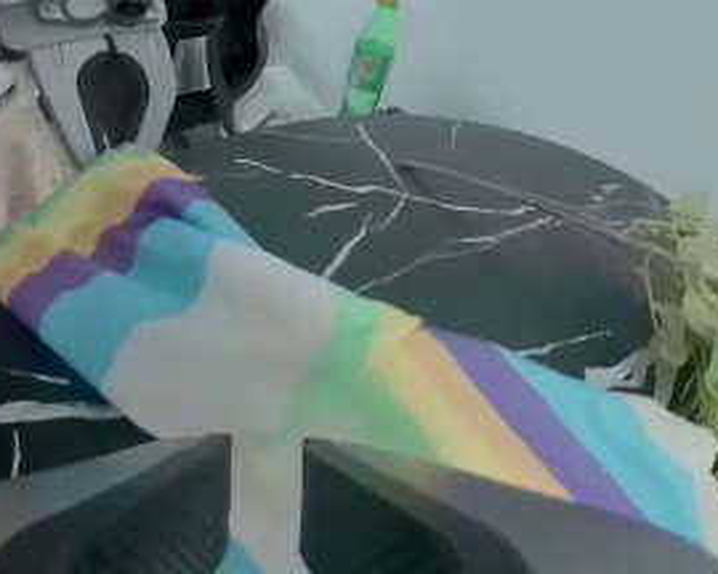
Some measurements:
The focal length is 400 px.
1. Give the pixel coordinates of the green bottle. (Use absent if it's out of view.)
column 373, row 54
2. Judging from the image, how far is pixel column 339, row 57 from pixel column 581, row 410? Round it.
106 centimeters
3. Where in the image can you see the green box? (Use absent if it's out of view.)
absent
